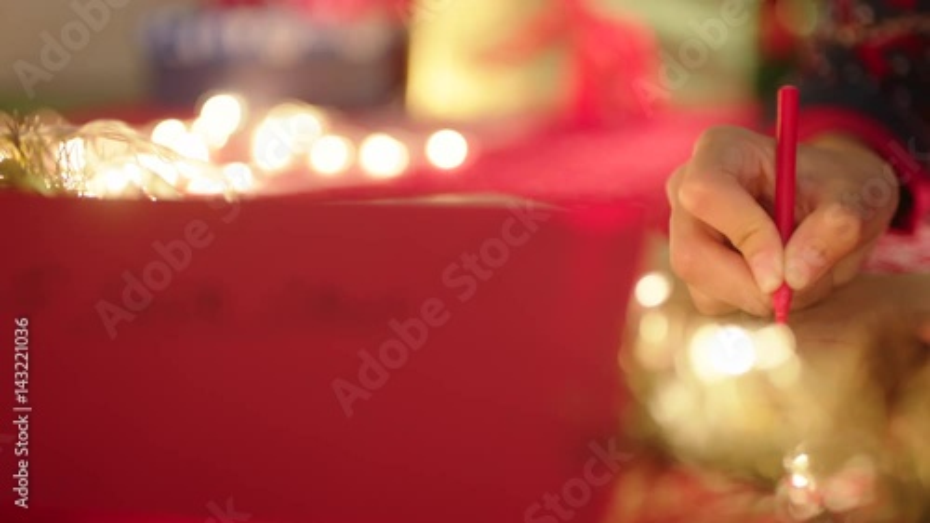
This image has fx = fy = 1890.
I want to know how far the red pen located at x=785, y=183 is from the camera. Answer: 92.5 cm
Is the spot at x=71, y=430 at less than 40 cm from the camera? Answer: No
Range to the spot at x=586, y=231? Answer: 88.0 cm
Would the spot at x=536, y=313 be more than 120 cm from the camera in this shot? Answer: No
